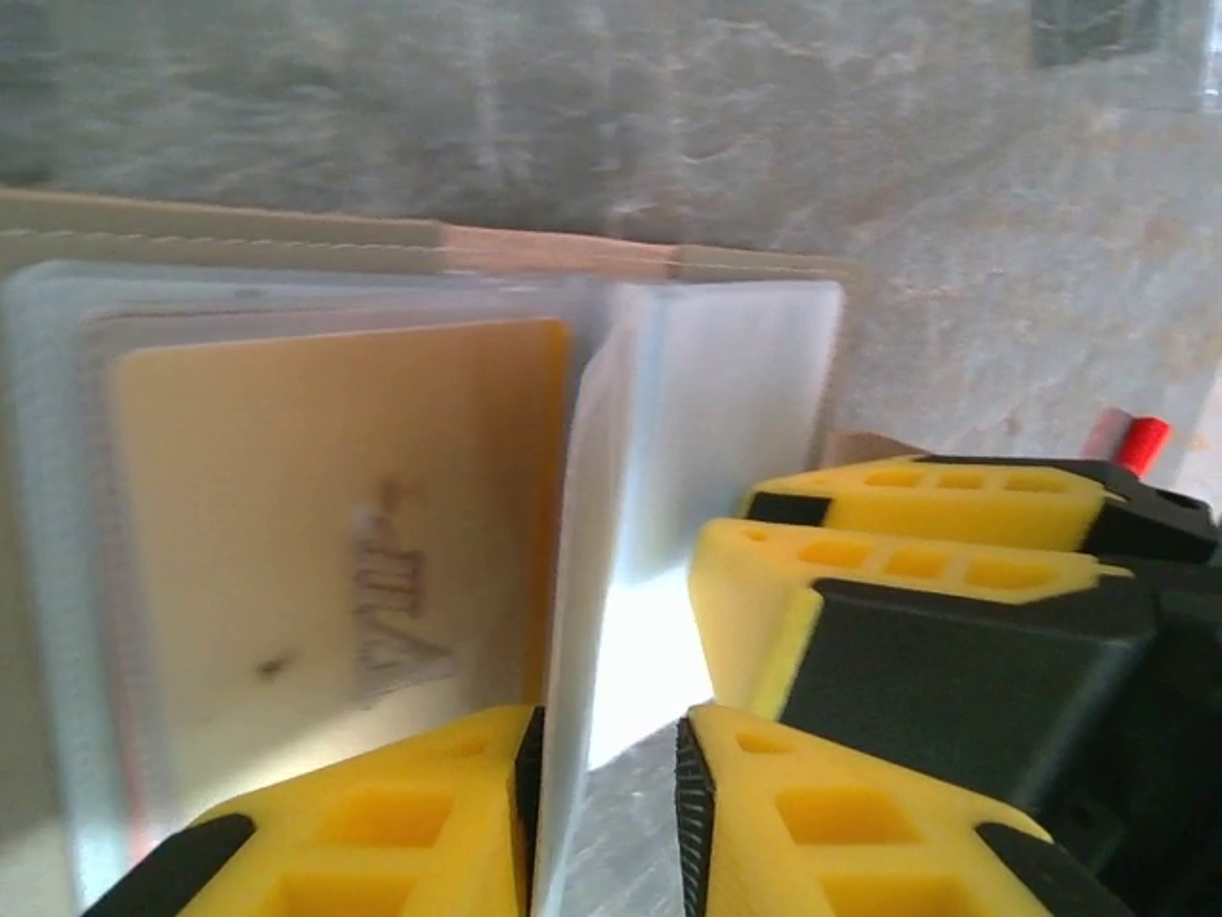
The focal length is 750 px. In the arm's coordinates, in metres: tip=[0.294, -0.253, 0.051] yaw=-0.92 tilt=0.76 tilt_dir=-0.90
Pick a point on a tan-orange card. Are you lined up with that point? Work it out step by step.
Tan-orange card: pixel (325, 591)
Going straight down, the gripper lands at: (476, 631)
Offset right in the picture ≈ -0.020 m
Offset up in the picture ≈ 0.018 m
Picture right, in the arm's axes = (cos(yaw), sin(yaw)) = (cos(-0.92), sin(-0.92)) = (0.606, -0.796)
Picture up, in the arm's axes = (-sin(yaw), cos(yaw)) = (0.796, 0.606)
Move = offset right × picture right + offset up × picture up = -0.020 × (0.606, -0.796) + 0.018 × (0.796, 0.606) = (0.002, 0.027) m
Goal = tip + move = (0.294, -0.253) + (0.002, 0.027) = (0.296, -0.226) m
Length of the move = √(0.002² + 0.027²) = 0.027 m
Lined up (within 0.02 m)? 0.027 ≥ 0.02, so no
